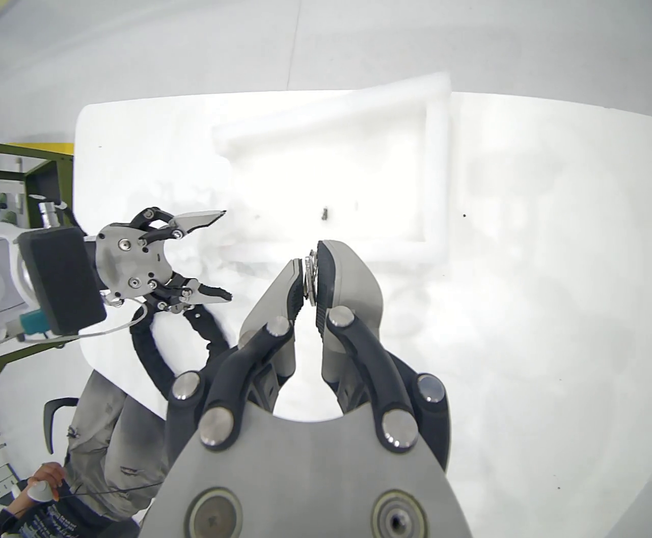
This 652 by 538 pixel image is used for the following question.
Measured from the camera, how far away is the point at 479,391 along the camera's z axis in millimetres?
251

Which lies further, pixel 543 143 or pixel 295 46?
pixel 295 46

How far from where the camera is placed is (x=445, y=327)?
0.257 meters

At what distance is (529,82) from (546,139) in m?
0.757

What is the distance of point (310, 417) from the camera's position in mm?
341

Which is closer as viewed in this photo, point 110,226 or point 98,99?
point 110,226

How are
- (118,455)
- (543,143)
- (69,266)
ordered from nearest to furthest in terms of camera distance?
(69,266) < (543,143) < (118,455)

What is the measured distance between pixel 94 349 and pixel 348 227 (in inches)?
26.35

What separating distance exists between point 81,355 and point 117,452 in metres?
1.652

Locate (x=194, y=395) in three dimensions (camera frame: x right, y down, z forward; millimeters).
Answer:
(-35, 39, 70)

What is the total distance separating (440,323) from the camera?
25.9 cm

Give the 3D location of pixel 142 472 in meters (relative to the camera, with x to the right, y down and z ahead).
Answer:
(-0.508, 0.627, 0.676)

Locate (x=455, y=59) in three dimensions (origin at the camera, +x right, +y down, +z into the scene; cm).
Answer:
(45.3, -64.5, 71.5)

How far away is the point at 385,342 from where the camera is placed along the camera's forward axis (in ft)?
0.936

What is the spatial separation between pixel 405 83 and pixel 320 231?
0.164 meters

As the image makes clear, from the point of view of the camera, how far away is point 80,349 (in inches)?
70.08

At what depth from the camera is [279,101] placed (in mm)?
290

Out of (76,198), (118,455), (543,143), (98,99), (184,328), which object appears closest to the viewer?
(543,143)

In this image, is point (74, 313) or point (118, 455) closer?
point (74, 313)

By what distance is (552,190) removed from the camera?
20.3cm

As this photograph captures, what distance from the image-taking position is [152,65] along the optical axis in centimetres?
121.6

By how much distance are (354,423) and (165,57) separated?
1737 mm

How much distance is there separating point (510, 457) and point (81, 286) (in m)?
0.435
